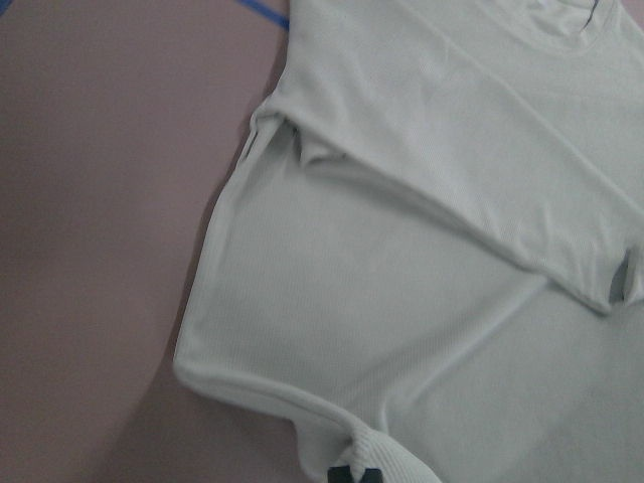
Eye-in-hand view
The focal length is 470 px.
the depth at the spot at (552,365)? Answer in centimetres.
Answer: Looks like 42.5 centimetres.
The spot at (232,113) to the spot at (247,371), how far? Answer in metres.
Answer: Best guess: 0.195 metres.
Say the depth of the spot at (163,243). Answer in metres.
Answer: Approximately 0.331 metres.
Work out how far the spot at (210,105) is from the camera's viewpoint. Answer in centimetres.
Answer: 35.7 centimetres or so.
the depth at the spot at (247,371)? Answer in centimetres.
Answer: 33.6 centimetres or so.
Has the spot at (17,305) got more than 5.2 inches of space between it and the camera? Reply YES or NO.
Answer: YES
